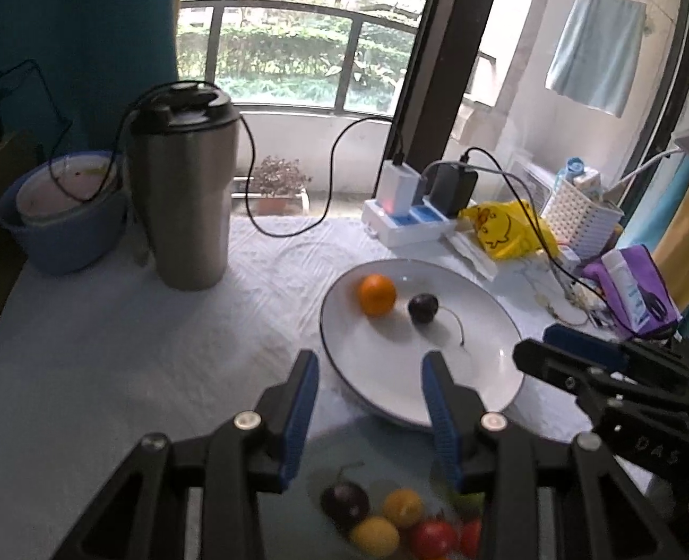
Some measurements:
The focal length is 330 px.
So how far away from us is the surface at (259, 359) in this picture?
9.5 in
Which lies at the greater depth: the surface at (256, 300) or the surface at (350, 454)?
the surface at (256, 300)
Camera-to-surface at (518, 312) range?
13.0 in
